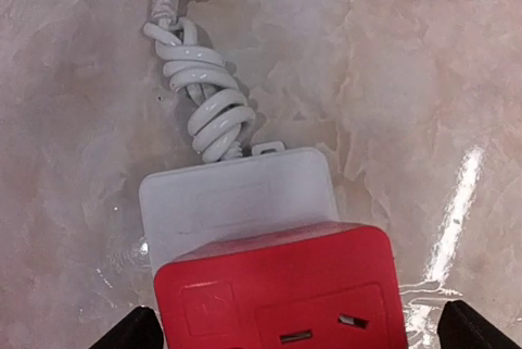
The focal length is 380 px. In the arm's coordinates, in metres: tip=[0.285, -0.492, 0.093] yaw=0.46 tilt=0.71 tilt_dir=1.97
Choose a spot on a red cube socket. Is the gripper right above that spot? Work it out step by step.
Red cube socket: pixel (291, 312)
Going straight down, the gripper lands at: (298, 326)
Error right in the picture ≈ -0.002 m
Error up in the picture ≈ 0.007 m
Picture right, in the arm's axes = (cos(yaw), sin(yaw)) = (cos(0.46), sin(0.46)) = (0.896, 0.444)
Picture up, in the arm's axes = (-sin(yaw), cos(yaw)) = (-0.444, 0.896)
Move = error right · picture right + error up · picture up = -0.002 · (0.896, 0.444) + 0.007 · (-0.444, 0.896) = (-0.005, 0.005) m
New position = tip + move = (0.285, -0.492) + (-0.005, 0.005) = (0.280, -0.487) m
Length of the move = √((-0.005)² + 0.005²) = 0.007 m
Lined up (within 0.02 m)? 0.007 < 0.02, so yes
